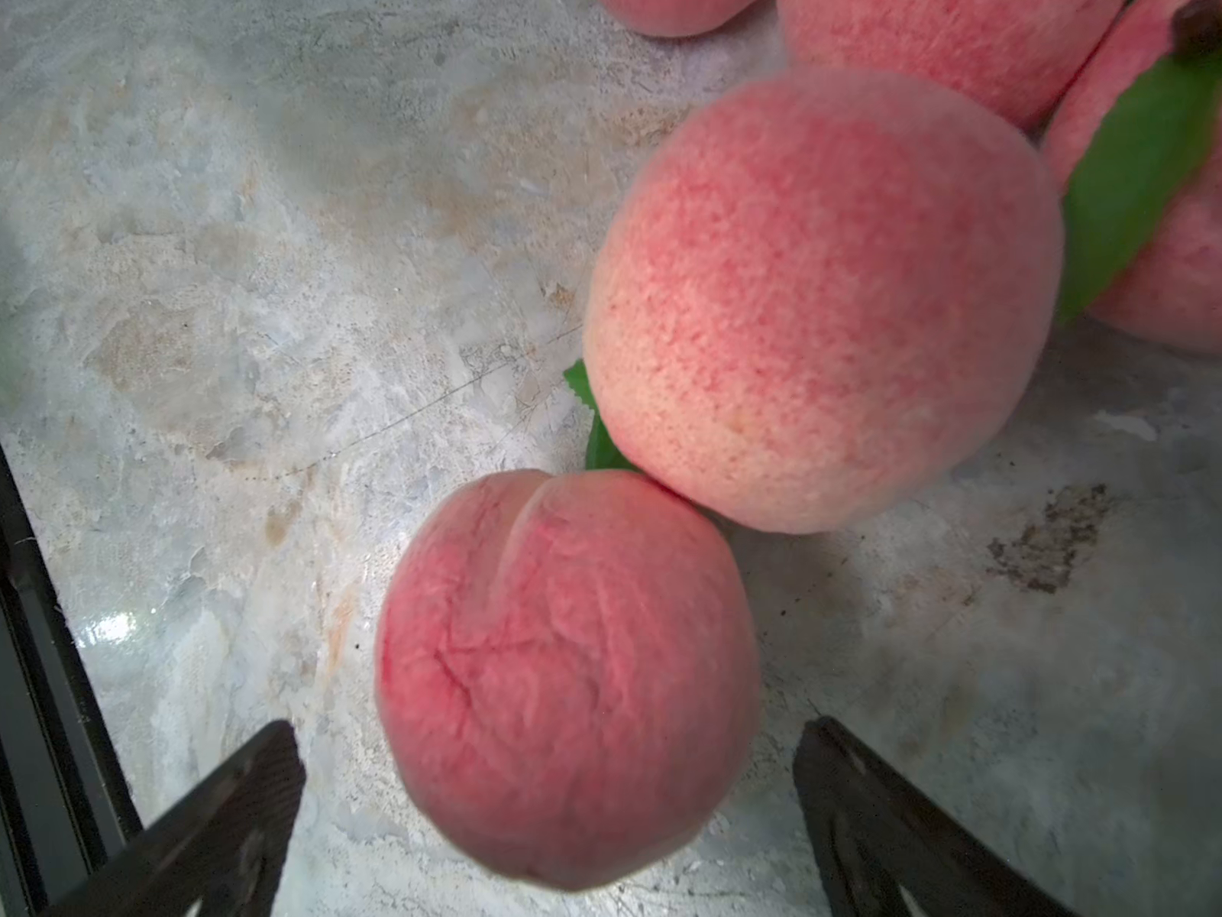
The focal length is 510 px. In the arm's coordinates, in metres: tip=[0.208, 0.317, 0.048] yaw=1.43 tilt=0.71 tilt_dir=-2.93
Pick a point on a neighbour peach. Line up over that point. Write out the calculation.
Neighbour peach: at (819, 293)
Where the gripper would land: (544, 747)
Gap right in the image: about 0.045 m
Gap up in the image: about 0.064 m
Image right, in the arm's axes = (cos(yaw), sin(yaw)) = (cos(1.43), sin(1.43)) = (0.140, 0.990)
Image up, in the arm's axes = (-sin(yaw), cos(yaw)) = (-0.990, 0.140)
Move = gap right * image right + gap up * image up = 0.045 * (0.140, 0.990) + 0.064 * (-0.990, 0.140) = (-0.057, 0.054) m
New position = tip + move = (0.208, 0.317) + (-0.057, 0.054) = (0.151, 0.371) m
Length of the move = sqrt((-0.057)^2 + 0.054^2) = 0.079 m
Already lined up (within 0.02 m)? 0.079 >= 0.02, so no
